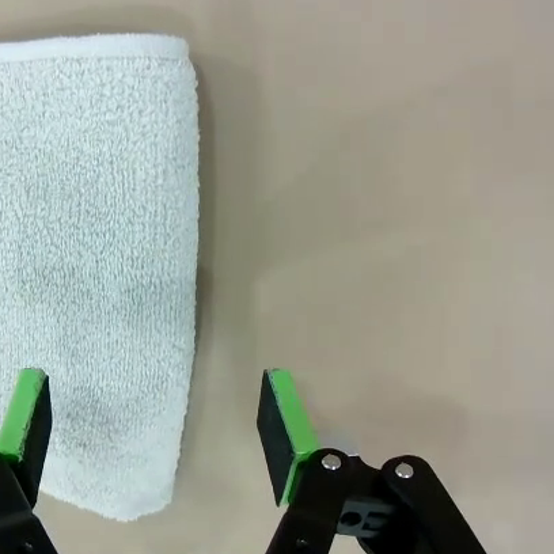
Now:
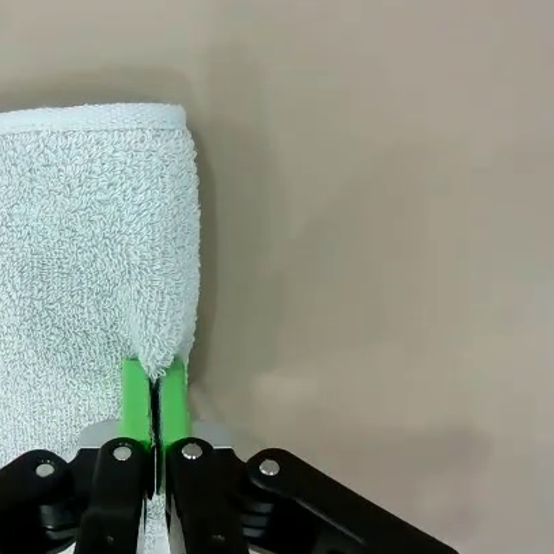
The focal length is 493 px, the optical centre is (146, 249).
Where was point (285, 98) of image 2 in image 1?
[277, 35]
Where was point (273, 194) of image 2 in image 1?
[264, 121]
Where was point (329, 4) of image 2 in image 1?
out of view
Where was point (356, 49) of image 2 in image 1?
out of view
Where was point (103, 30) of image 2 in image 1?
out of view
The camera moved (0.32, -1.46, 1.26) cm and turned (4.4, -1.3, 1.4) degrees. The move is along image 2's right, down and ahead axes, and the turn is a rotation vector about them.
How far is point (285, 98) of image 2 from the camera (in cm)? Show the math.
In image 1: (277, 35)
Lens distortion: too large to triangulate
Depth by eye ≈ 13.5 cm
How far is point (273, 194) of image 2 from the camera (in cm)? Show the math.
In image 1: (264, 121)
Lens distortion: too large to triangulate
Depth by eye ≈ 14.3 cm
